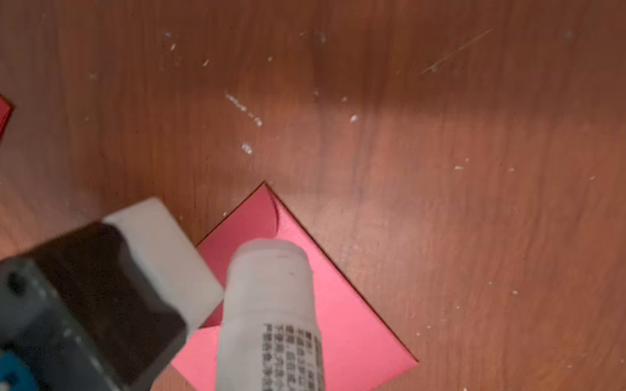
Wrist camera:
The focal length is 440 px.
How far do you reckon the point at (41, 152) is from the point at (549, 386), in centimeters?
About 25 centimeters.
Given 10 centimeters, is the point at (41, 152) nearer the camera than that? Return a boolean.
False
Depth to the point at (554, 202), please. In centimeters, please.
The point at (554, 202) sits about 18 centimeters away.
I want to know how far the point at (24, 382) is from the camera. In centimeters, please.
Depth: 9 centimeters.
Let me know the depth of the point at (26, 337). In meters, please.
0.09 meters, roughly.
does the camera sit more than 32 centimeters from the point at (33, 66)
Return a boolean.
False
